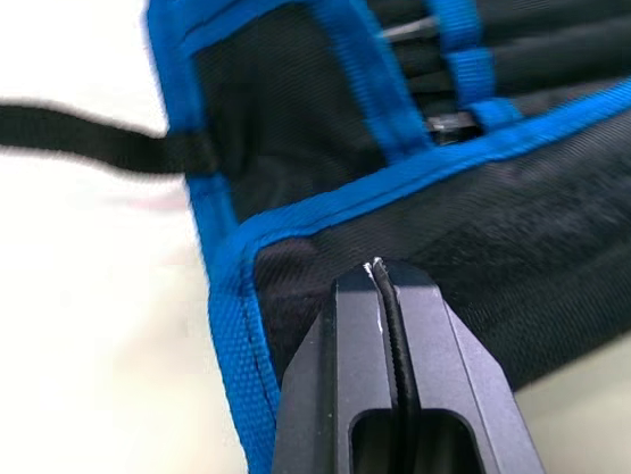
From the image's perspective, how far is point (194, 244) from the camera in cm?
12.5

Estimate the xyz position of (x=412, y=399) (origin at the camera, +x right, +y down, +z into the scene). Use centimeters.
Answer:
(1.3, 2.2, 6.0)

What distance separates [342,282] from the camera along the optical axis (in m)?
0.082

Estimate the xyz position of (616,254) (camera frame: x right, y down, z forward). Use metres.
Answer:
(0.070, 0.004, 0.099)

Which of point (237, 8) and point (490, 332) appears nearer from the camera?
point (490, 332)

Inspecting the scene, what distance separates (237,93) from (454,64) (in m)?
0.064

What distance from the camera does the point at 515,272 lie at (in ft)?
0.327

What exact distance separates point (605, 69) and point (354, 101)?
0.249ft

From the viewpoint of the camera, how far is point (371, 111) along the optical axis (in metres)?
0.122

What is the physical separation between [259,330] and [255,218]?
3.0 centimetres

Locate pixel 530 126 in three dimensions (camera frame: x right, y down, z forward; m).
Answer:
(0.058, -0.030, 0.116)

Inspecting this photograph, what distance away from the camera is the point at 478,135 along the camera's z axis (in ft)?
0.403

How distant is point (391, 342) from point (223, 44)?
0.349 ft

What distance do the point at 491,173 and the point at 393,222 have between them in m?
0.028

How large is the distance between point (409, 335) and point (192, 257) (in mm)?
75

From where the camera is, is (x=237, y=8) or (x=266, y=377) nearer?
(x=266, y=377)

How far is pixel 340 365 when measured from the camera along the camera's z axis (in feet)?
0.206

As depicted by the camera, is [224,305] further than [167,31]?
No

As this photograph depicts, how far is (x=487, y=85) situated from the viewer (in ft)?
0.414

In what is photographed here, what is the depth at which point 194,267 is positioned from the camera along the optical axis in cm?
12.2

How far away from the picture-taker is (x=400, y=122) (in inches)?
4.75
